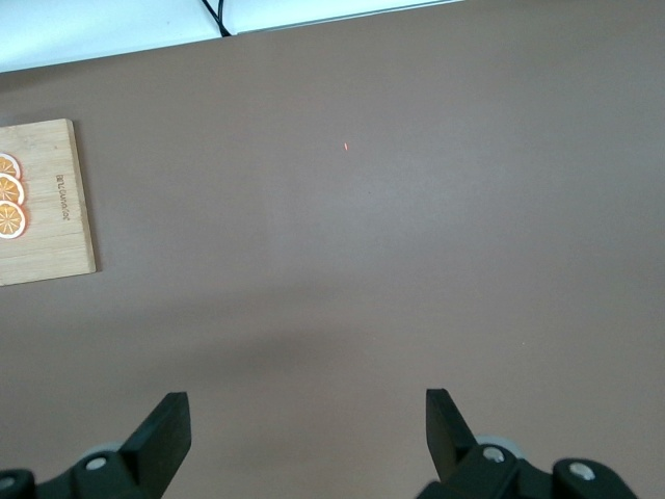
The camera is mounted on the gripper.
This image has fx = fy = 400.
Would you say the surface at (x=293, y=294) sits under 1.4 m away from the camera?
yep
In this image, is the surface at (x=500, y=344) over 1 m away from the camera?
nope
At what distance from the camera does the surface at (x=291, y=391) appear? No need to be exact.
0.63 m
camera to the surface at (x=211, y=241) distance pls
No need to be exact.
0.62 m
In this picture, how far from the camera is the surface at (x=102, y=112)? No need to be exact.
0.62 m
How much is the distance from the surface at (x=293, y=294) to the surface at (x=291, y=391)? No need to be exact.
0.15 m
